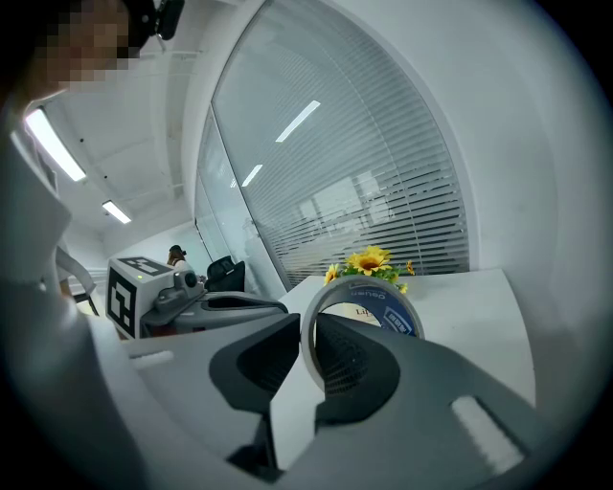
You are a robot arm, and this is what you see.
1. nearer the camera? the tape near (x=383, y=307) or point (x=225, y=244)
the tape near (x=383, y=307)
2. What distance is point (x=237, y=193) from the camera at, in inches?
about 41 in
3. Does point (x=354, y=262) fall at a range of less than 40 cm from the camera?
yes
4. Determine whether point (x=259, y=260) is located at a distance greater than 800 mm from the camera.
yes
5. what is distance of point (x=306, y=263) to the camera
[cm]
about 83 cm
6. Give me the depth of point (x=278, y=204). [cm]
about 78 cm
